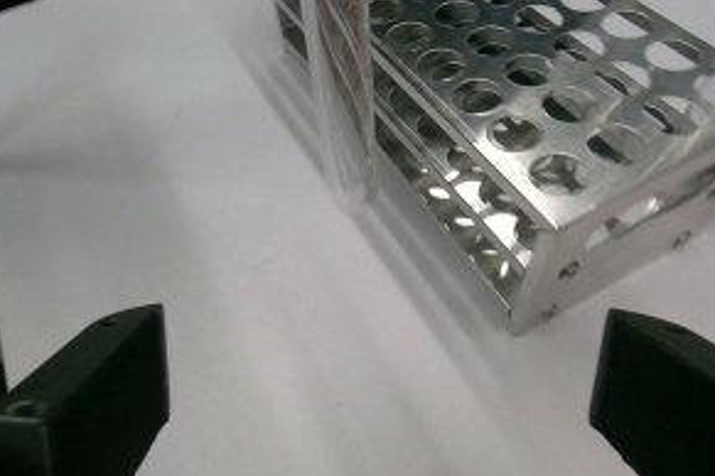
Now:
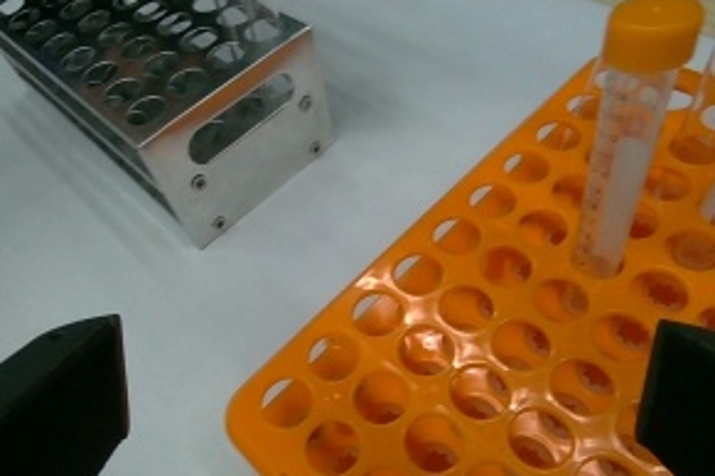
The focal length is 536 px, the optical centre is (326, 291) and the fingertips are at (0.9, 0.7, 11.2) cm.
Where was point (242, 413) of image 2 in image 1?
out of view
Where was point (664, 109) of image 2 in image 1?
out of view
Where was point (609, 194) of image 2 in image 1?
out of view
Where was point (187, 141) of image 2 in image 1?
[598, 226]
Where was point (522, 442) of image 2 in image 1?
out of view
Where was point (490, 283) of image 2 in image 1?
out of view
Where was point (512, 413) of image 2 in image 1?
out of view
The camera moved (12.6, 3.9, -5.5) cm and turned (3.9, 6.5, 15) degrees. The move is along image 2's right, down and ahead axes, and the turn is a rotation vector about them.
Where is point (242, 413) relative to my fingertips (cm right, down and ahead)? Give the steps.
Match in image 1: out of view, so can't triangulate
Depth ≈ 18.2 cm
Right of the camera = (x − centre x) × depth ÷ focal length = (242 − 326) × 18.2 ÷ 536 = -2.9 cm
Down from the camera = (y − centre y) × depth ÷ focal length = (413 − 291) × 18.2 ÷ 536 = 4.1 cm
From the fingertips = (right, down, depth) − fingertips = (-2.9, 4.1, 18.2) − (0.9, 0.7, 11.2) = (-3.8, 3.4, 7.0) cm
Between the fingers? no
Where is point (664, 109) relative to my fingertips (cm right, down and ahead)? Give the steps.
Match in image 1: out of view, so can't triangulate
Depth ≈ 14.2 cm
Right of the camera ≈ 9.1 cm
Down from the camera ≈ -4.9 cm
From the fingertips = (right, down, depth) − fingertips = (9.1, -4.9, 14.2) − (0.9, 0.7, 11.2) = (8.2, -5.6, 3.0) cm
Between the fingers? no
